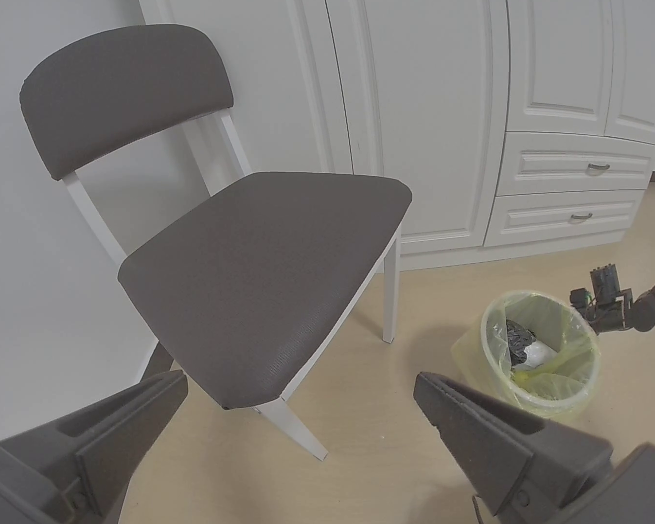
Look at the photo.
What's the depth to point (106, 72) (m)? 0.24 m
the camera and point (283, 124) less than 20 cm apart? No
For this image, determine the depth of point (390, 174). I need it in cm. 61 cm
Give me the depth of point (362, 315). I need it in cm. 74 cm
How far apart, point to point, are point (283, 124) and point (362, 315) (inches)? 22 in
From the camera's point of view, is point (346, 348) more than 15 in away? Yes
